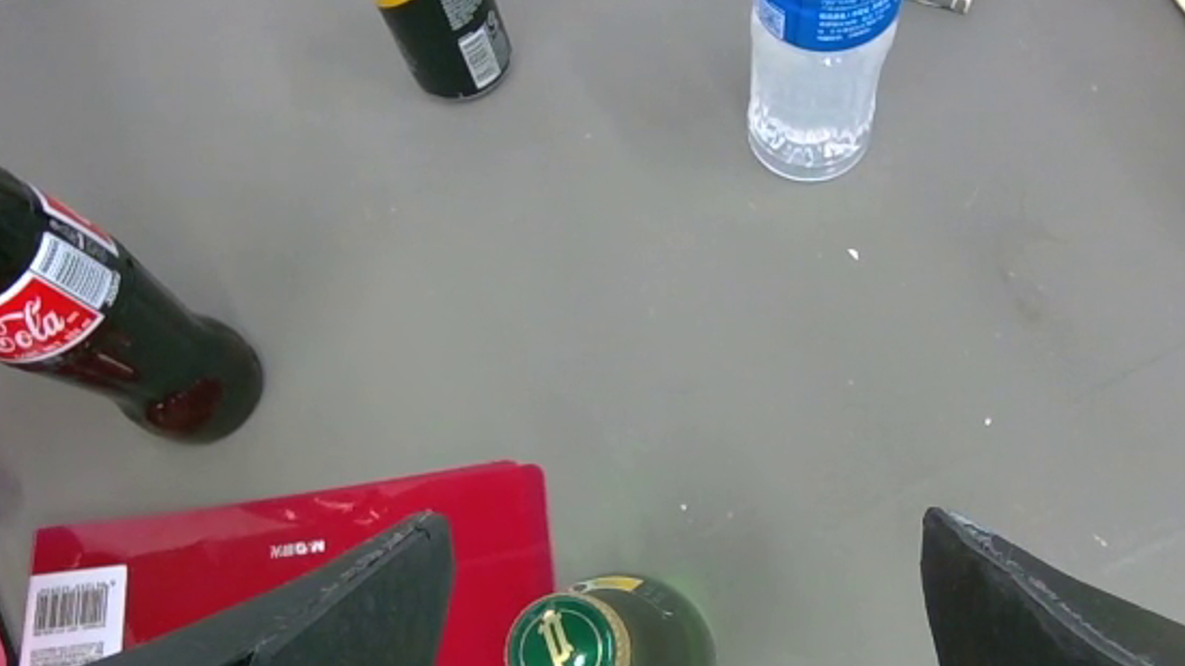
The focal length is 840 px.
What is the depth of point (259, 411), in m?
0.411
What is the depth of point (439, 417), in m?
0.406
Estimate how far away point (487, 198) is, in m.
0.443
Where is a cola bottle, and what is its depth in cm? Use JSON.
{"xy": [72, 312], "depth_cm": 29.5}
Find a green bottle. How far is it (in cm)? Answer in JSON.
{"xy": [611, 656], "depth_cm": 19.1}
